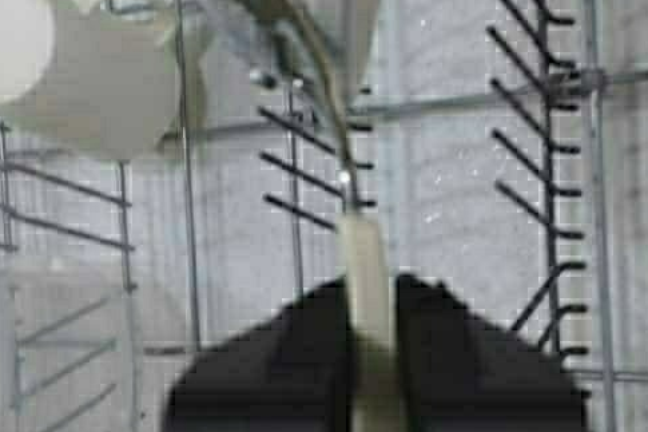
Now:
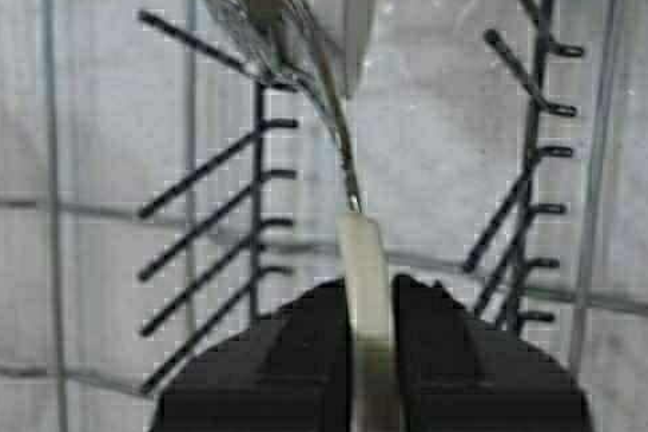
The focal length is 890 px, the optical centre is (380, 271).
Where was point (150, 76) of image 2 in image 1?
[266, 246]
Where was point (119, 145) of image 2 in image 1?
[245, 300]
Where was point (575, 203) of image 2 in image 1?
[593, 303]
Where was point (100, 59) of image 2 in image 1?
[228, 237]
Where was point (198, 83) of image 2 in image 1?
[303, 247]
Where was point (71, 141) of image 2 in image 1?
[208, 301]
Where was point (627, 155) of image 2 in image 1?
[631, 264]
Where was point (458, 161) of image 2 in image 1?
[504, 283]
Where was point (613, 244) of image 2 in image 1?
[631, 333]
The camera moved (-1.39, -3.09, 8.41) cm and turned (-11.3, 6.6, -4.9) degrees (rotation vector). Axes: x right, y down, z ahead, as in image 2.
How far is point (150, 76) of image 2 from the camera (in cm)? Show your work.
Match in image 1: (266, 246)
Lens distortion: small
With the camera's turn undone = (266, 246) rotated by (11.3, -6.6, 4.9) degrees = (165, 50)
Disparity in y = 50 − 76 = -26 px
Pixels from centre = 50 − 271 = -221 px
Depth = (focal length × move down − pixels from centre × move ahead) / disparity = (890 × (-3.09) − (-221) × 8.41) / (-26) = (-2750.1 − (-1858.61)) / (-26) = -891.49 / (-26) = 34.3 cm
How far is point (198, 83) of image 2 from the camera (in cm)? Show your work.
Match in image 1: (303, 247)
Lens distortion: small
With the camera's turn undone = (303, 247) rotated by (11.3, -6.6, 4.9) degrees = (205, 55)
Disparity in y = 55 − 83 = -28 px
Pixels from centre = 55 − 271 = -216 px
Depth = (focal length × move down − pixels from centre × move ahead) / disparity = (890 × (-3.09) − (-216) × 8.41) / (-28) = (-2750.1 − (-1816.56)) / (-28) = -933.54 / (-28) = 33.3 cm
